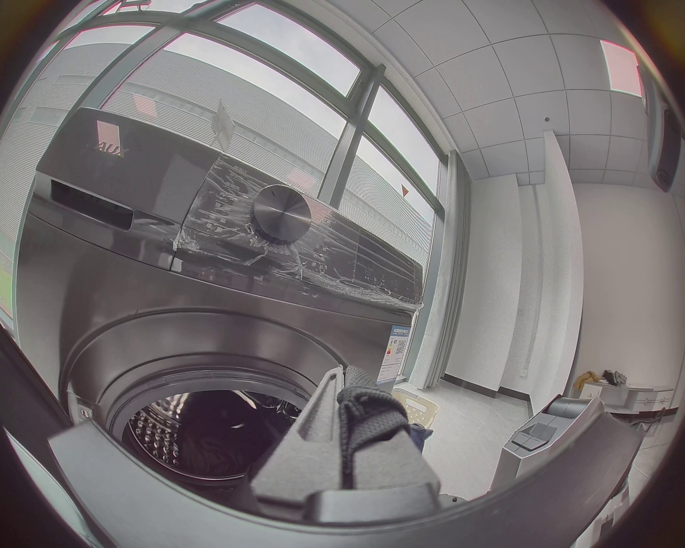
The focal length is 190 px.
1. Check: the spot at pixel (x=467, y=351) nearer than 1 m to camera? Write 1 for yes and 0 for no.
0
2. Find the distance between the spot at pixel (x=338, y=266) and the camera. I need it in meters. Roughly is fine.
It's about 0.2 m away.
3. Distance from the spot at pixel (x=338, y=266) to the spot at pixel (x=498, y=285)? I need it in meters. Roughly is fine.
Roughly 2.5 m.
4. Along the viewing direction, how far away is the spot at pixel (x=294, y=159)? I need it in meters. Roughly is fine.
It's 1.0 m away.
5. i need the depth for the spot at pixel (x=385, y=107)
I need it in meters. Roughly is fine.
Roughly 1.3 m from the viewpoint.
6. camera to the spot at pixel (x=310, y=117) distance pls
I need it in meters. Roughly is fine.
Estimated at 1.0 m.
